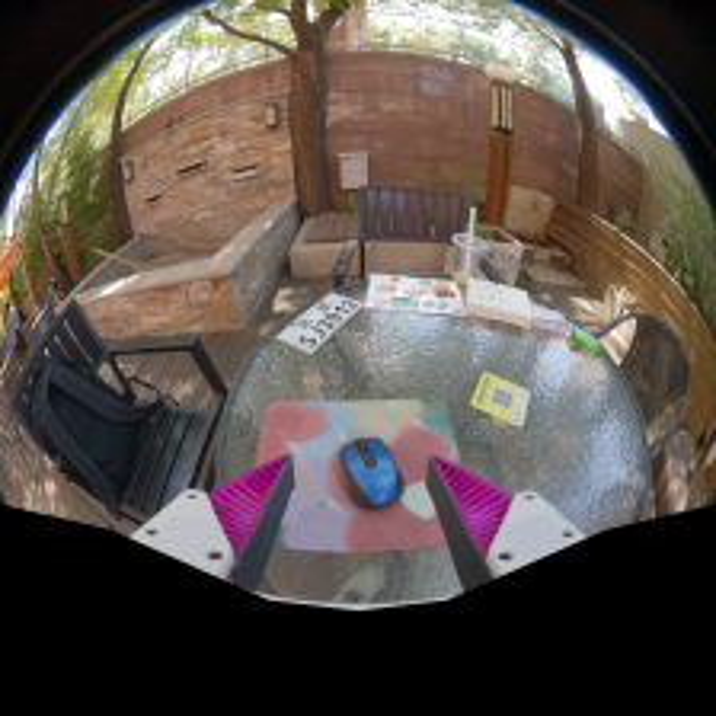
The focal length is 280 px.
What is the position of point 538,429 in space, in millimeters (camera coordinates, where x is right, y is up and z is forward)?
(266, -107, 340)

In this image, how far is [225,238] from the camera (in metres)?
2.982

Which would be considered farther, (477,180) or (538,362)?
(477,180)

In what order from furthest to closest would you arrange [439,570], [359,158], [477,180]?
[477,180]
[359,158]
[439,570]

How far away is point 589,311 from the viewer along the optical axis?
74.99 inches

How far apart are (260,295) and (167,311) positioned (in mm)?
704

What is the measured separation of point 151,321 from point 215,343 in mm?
629

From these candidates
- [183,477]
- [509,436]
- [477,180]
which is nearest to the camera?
[509,436]

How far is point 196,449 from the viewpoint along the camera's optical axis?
0.634 m

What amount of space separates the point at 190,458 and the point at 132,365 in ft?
4.875

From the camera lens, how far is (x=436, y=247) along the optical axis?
212.6cm

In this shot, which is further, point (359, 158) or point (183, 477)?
point (359, 158)

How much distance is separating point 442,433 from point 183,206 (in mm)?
3836

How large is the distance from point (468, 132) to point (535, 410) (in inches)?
137.14

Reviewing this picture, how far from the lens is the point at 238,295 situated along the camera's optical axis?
5.193ft

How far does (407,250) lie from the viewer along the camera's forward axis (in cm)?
218.1

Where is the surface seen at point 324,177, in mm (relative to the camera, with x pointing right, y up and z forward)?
(-386, 2038, 2684)

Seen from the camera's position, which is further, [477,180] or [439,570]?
[477,180]

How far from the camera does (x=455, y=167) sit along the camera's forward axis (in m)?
2.611

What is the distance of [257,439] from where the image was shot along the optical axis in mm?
345

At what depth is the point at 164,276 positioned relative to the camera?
1456 millimetres

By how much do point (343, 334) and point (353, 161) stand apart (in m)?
2.875

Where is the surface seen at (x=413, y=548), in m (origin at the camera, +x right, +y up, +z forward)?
(0.059, -0.203, 0.242)
